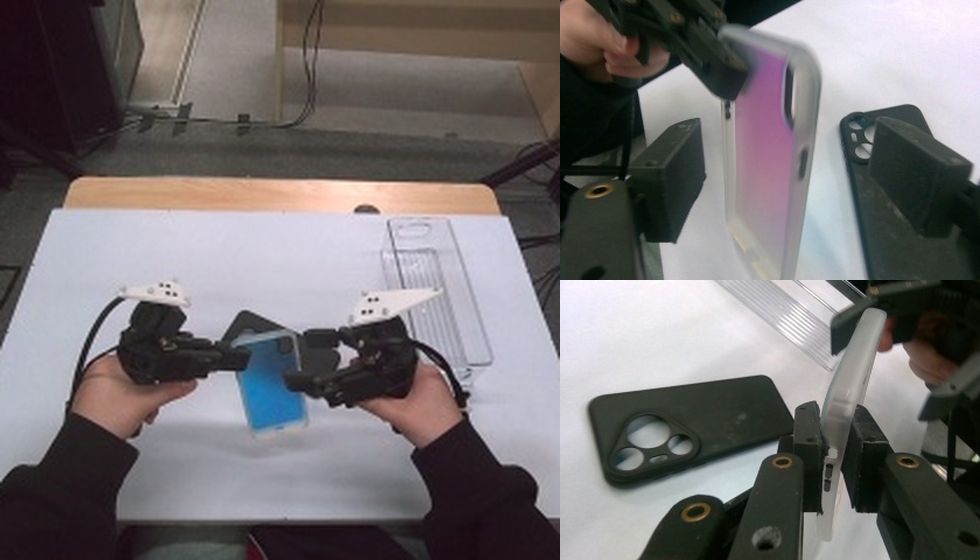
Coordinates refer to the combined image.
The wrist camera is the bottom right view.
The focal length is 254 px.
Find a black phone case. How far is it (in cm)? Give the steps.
Location: (689, 422)
Endpoints: (597, 444), (782, 399)
Size in the image = sqrt((782 - 597)^2 + (444 - 399)^2) = 190 px
True size ≈ 16.0 cm
Distance = focal length * true size / size in the image = 254 * 16.0 / 190 = 21.4 cm
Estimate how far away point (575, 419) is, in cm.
18.6
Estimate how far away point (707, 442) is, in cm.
21.2
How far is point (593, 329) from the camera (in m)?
0.230
